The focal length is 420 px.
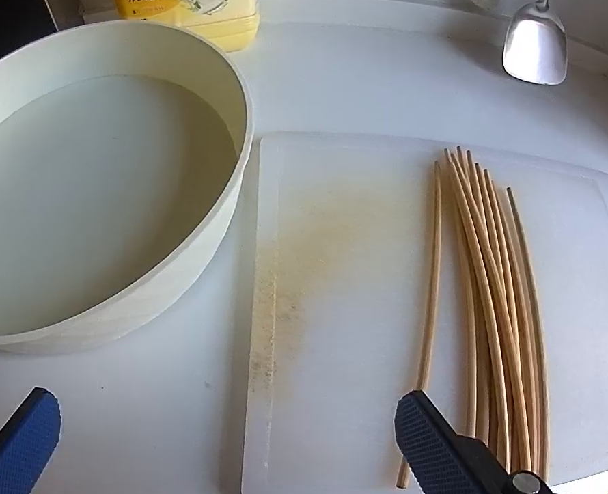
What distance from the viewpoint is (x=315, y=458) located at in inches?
8.44

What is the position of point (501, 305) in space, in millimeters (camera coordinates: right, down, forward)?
(133, 36, 256)

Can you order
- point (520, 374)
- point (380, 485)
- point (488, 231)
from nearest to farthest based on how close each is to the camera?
point (380, 485) → point (520, 374) → point (488, 231)

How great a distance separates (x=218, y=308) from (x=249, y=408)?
0.226ft

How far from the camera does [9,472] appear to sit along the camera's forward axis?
6.3 centimetres

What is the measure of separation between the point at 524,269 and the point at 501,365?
8.5 cm

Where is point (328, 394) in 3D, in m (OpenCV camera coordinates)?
(0.016, 0.085, 0.232)

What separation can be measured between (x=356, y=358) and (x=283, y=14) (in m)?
0.380

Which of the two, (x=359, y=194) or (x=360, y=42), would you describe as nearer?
(x=359, y=194)

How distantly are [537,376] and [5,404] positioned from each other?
1.195 feet

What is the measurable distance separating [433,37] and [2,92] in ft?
1.546

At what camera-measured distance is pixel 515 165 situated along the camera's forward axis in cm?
33.8

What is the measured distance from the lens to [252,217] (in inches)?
11.58

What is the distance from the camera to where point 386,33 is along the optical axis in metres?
0.441

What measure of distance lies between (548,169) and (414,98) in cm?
14.6

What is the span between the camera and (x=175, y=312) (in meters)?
0.258

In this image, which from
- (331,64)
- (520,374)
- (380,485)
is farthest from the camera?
(331,64)

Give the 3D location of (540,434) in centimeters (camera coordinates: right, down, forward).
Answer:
(16.2, 11.7, 22.5)

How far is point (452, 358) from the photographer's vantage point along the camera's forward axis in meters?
0.248

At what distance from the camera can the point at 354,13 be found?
1.415ft

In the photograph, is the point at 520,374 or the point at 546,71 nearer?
the point at 520,374

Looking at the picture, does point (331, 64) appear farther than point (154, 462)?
Yes

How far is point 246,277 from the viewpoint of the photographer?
27.3 centimetres
